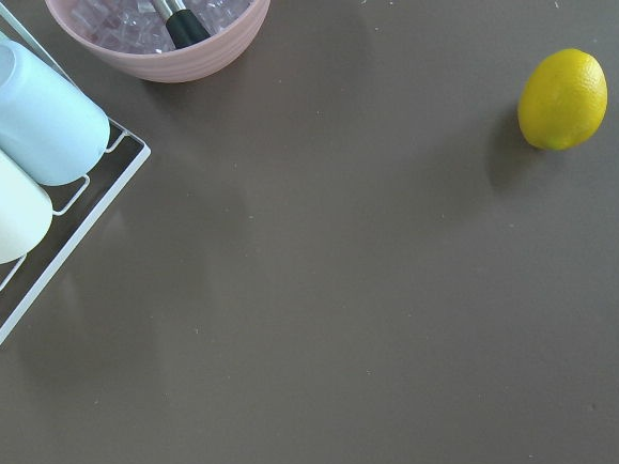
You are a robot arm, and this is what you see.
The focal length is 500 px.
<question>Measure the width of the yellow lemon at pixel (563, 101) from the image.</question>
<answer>6.5 cm</answer>
